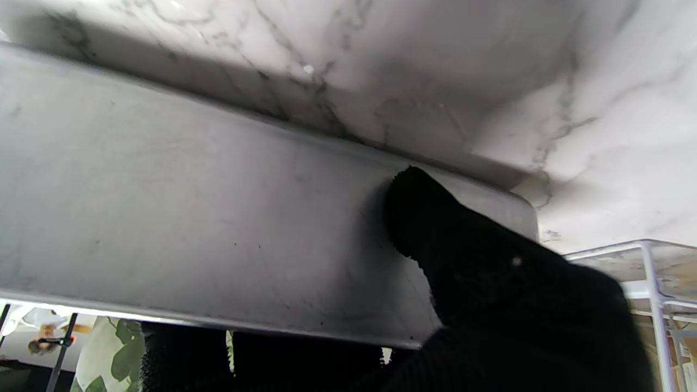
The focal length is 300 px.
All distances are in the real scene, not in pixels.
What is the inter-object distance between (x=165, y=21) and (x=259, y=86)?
2.7 cm

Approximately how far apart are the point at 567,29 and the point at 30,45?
0.145 meters

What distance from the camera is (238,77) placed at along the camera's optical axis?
0.290 ft

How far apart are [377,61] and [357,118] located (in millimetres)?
22

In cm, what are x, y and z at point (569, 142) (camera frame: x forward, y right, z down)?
(9.8, 7.5, -1.9)

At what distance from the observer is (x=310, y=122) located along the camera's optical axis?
0.105m

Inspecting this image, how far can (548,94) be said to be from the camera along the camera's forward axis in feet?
0.261

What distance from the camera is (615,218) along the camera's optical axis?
14.7 centimetres

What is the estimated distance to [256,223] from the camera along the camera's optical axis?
0.269ft

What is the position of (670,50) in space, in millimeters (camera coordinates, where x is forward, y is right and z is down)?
(63, 71, -32)

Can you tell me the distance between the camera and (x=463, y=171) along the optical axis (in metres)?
0.117

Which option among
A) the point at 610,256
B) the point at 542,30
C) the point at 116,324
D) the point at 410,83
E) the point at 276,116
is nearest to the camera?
the point at 542,30

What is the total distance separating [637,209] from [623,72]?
0.100 m

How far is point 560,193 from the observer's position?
131 millimetres

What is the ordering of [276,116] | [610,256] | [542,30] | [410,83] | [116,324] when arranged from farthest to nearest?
[116,324]
[610,256]
[276,116]
[410,83]
[542,30]

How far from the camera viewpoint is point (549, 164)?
4.36 inches

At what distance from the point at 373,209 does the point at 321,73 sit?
0.143 feet

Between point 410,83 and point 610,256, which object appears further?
point 610,256

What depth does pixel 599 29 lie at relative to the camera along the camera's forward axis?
0.061 m

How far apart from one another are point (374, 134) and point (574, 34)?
58mm

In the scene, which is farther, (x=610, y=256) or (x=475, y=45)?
(x=610, y=256)

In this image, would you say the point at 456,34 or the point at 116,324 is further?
the point at 116,324

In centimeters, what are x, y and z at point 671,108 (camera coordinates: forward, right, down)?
(7.7, 8.7, -2.4)
